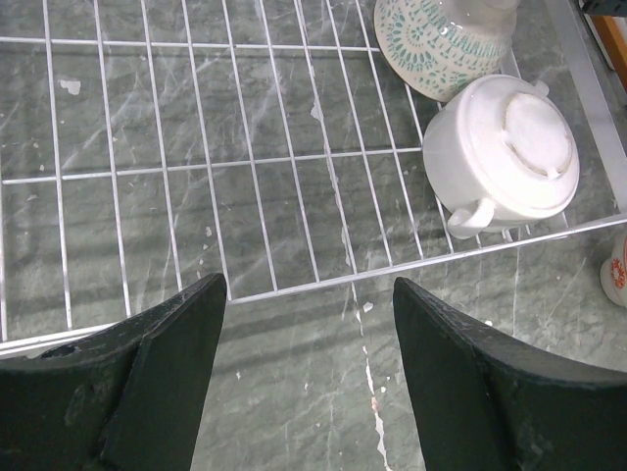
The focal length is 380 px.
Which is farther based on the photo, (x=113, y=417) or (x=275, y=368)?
(x=275, y=368)

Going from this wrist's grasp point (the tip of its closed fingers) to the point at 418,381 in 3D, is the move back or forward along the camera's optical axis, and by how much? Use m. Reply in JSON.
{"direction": "back", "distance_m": 0.030}

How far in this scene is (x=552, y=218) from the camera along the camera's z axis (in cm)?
37.2

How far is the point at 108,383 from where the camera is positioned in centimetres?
6.8

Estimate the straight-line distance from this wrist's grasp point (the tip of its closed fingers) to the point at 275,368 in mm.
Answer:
131

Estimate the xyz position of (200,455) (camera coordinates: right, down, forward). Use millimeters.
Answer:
(-68, 132, 231)

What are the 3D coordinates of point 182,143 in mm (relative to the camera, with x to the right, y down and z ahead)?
(-93, -67, 274)

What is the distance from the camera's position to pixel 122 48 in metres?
0.277

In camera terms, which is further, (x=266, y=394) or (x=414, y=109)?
(x=414, y=109)

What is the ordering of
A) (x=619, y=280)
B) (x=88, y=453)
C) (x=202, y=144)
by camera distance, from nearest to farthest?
(x=88, y=453) → (x=202, y=144) → (x=619, y=280)

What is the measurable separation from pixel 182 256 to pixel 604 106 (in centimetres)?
30.8

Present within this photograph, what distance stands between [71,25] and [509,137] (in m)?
0.310

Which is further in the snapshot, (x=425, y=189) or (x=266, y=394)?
(x=425, y=189)

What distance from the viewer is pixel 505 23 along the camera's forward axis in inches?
10.46

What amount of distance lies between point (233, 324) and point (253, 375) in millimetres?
36

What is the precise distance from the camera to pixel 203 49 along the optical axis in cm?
29.7

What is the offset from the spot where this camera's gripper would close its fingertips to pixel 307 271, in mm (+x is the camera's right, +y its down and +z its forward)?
(-5, 6, 132)

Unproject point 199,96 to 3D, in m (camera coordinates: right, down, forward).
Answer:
(-0.083, -0.103, 0.278)

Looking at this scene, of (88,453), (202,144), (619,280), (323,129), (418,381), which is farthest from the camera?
(619,280)

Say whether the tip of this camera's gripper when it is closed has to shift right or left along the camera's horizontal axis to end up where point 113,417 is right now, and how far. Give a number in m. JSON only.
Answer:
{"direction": "left", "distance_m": 0.038}

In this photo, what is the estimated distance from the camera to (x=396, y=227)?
314 mm

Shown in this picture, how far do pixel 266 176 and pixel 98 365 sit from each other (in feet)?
0.762

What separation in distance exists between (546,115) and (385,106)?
0.130 meters

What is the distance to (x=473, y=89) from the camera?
25.3cm

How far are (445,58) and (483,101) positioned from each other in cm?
4.8

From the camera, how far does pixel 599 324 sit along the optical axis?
0.360m

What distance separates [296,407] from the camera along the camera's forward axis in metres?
0.256
